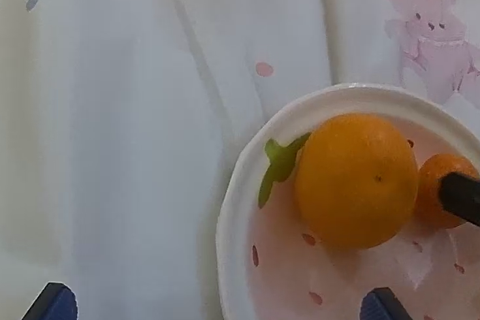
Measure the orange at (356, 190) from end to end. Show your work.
Real size ~ 6.3 cm
Edges: (356, 113), (356, 249)
Size in pixels = 249 - 113 = 136 px
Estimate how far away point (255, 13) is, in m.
0.24
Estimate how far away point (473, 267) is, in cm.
20.8
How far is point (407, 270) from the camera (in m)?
0.20
